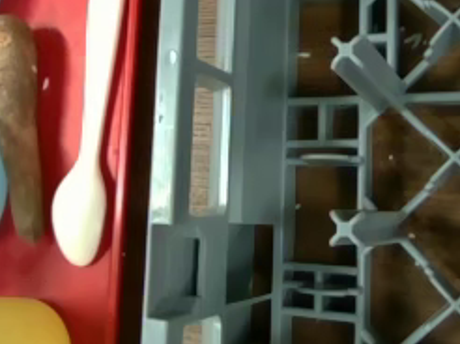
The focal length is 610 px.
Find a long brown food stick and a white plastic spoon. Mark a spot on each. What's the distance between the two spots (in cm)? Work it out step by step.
Long brown food stick: at (6, 36), depth ≈ 32.8 cm
White plastic spoon: at (81, 199), depth ≈ 31.6 cm
Difference across the image ≈ 9.7 cm
Depth difference = 32.8 - 31.6 = 1.2 cm
Straight-line distance = √(difference across the image² + depth difference²) = √(9.7² + 1.2²) = 9.8 cm
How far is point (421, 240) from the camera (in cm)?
25.0
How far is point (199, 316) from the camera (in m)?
0.204
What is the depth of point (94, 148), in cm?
32.0
